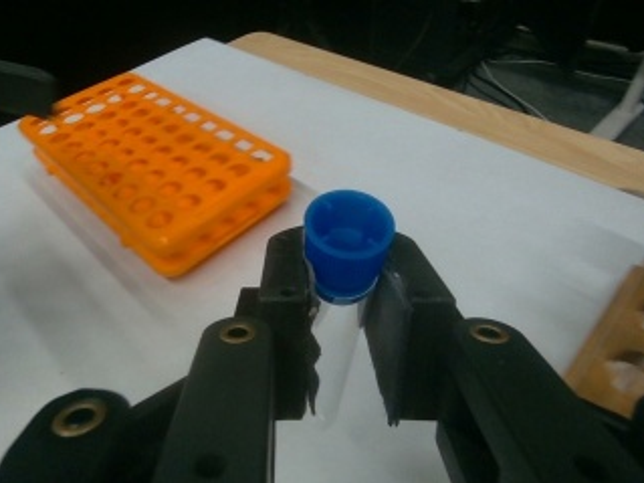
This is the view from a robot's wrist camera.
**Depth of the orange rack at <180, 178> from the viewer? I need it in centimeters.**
Around 31.7 centimeters.

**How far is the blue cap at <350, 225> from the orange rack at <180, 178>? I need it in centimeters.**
Around 25.2 centimeters.

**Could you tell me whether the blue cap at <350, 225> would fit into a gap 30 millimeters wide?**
Yes.

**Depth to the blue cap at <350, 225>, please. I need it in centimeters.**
Around 8.6 centimeters.

